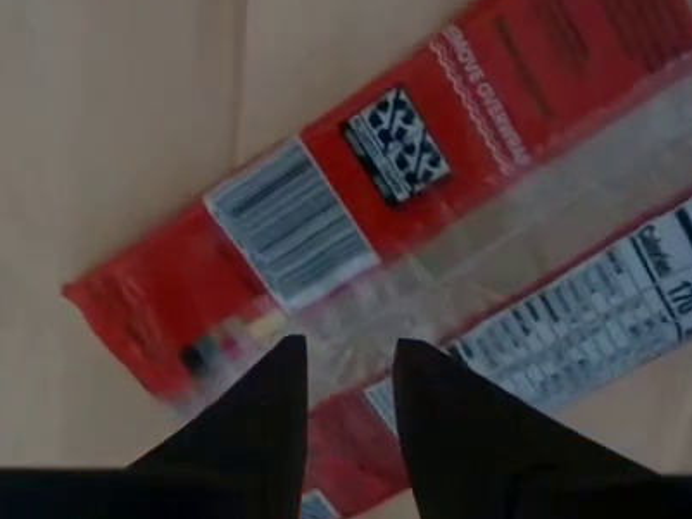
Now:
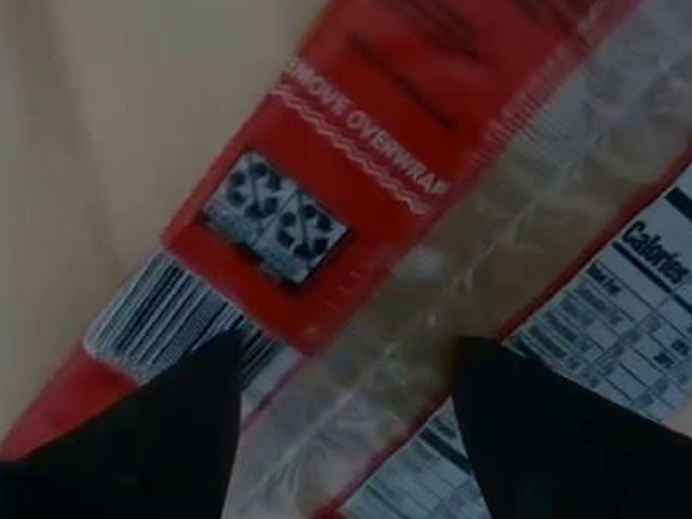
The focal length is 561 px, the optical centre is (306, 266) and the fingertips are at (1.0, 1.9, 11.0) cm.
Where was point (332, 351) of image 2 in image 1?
[405, 263]
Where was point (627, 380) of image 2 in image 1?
[605, 341]
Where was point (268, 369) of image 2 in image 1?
[347, 266]
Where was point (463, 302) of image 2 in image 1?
[514, 251]
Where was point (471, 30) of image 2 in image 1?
[585, 49]
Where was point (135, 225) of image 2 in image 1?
[261, 119]
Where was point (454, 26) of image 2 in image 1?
[574, 42]
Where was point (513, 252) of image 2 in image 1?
[560, 224]
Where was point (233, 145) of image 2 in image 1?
[385, 78]
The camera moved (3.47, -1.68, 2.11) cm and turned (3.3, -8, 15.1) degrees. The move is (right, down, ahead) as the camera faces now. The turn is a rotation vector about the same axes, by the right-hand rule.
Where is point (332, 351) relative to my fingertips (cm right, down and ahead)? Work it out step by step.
Match in image 1: (405, 263)
Lens distortion: small
Without the rotation = (405, 263) rotated by (-3.3, 8, -15.1) degrees = (487, 258)
Shift in x = 487 − 332 = 155 px
Pixels from centre = 487 − 306 = 181 px
Depth = (focal length × move right − pixels from centre × move ahead) / shift = (561 × 3.47 − 181 × 2.11) / 155 = (1946.67 − 381.91) / 155 = 1564.76 / 155 = 10.1 cm
Right of the camera = (x − centre x) × depth / focal length = (332 − 306) × 10.1 / 561 = 0.5 cm
Down from the camera = (y − centre y) × depth / focal length = (351 − 266) × 10.1 / 561 = 1.5 cm
Offset = (right, down, depth) − fingertips = (0.5, 1.5, 10.1) − (1.0, 1.9, 11.0) = (-0.5, -0.4, -0.9) cm
Between the fingers? yes
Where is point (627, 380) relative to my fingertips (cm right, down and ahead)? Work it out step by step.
Match in image 1: (605, 341)
Lens distortion: small
Without the rotation = (605, 341) rotated by (-3.3, 8, -15.1) degrees = (731, 283)
Shift in x = 731 − 627 = 104 px
Pixels from centre = 731 − 306 = 425 px
Depth = (focal length × move right − pixels from centre × move ahead) / shift = (561 × 3.47 − 425 × 2.11) / 104 = (1946.67 − 896.75) / 104 = 1049.92 / 104 = 10.1 cm
Right of the camera = (x − centre x) × depth / focal length = (627 − 306) × 10.1 / 561 = 5.8 cm
Down from the camera = (y − centre y) × depth / focal length = (380 − 266) × 10.1 / 561 = 2.1 cm
Offset = (right, down, depth) − fingertips = (5.8, 2.1, 10.1) − (1.0, 1.9, 11.0) = (4.8, 0.2, -0.9) cm
Between the fingers? maybe
